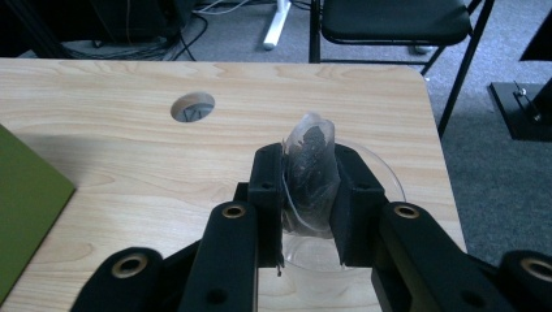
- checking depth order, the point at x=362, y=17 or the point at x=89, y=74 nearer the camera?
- the point at x=89, y=74
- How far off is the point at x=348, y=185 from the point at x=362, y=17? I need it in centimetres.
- roughly 76.8 cm
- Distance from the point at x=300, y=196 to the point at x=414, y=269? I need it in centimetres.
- roughly 4.3 cm
